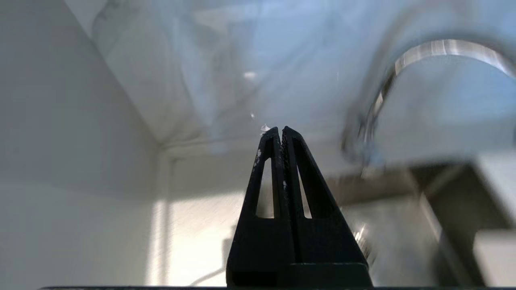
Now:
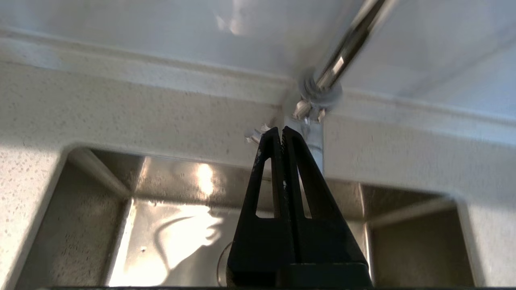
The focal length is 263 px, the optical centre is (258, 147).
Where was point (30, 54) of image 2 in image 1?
[212, 149]
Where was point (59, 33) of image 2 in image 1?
[229, 134]
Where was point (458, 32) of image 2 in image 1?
[433, 69]
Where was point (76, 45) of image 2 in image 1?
[236, 137]
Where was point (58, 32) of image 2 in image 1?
[229, 134]
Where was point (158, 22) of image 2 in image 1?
[280, 113]
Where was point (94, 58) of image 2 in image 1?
[243, 140]
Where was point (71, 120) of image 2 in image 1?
[242, 176]
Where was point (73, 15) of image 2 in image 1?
[240, 124]
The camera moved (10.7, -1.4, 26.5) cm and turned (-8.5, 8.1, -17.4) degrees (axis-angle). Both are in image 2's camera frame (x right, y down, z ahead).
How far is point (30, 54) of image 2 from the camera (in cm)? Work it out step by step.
Match in image 1: (212, 149)
Lens distortion: small
With the camera's turn undone = (212, 149) rotated by (8.5, -8.1, 17.4) degrees = (180, 89)
Parallax in x = 180 - 30 = 150 px
Pixels from centre = 180 - 258 = -78 px
Depth = (focal length × move right - pixels from centre × move ahead) / parallax = (263 × 10.7 - (-78) × 26.5) / 150 = (2814.1 - (-2067)) / 150 = 4881.1 / 150 = 32.5 cm
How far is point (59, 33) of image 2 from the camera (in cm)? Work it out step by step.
Match in image 1: (229, 134)
Lens distortion: small
With the camera's turn undone = (229, 134) rotated by (8.5, -8.1, 17.4) degrees = (202, 80)
Parallax in x = 202 - 59 = 143 px
Pixels from centre = 202 - 258 = -56 px
Depth = (focal length × move right - pixels from centre × move ahead) / parallax = (263 × 10.7 - (-56) × 26.5) / 143 = (2814.1 - (-1484)) / 143 = 4298.1 / 143 = 30.1 cm
